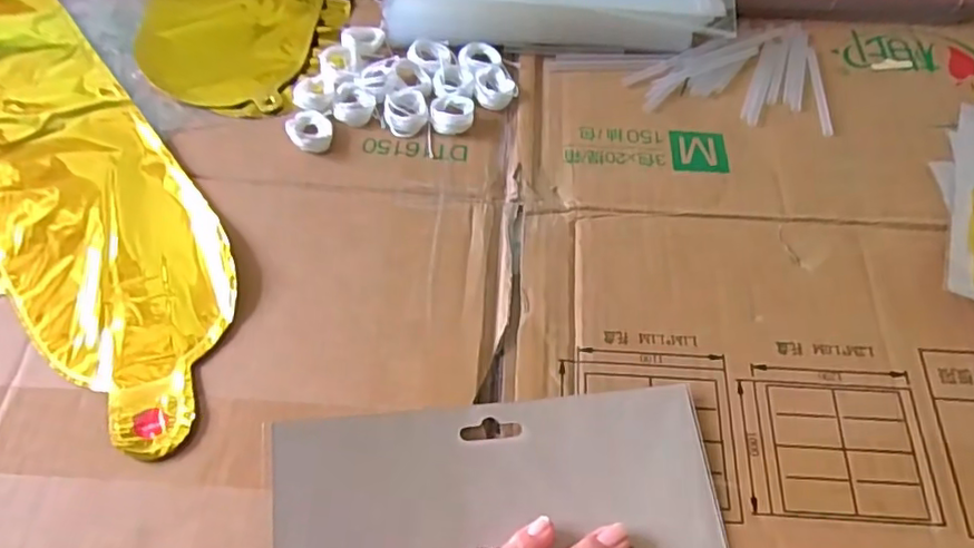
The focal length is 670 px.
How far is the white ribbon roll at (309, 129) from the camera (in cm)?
40.1
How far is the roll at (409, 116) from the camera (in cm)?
41.3
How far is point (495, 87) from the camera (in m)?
0.426
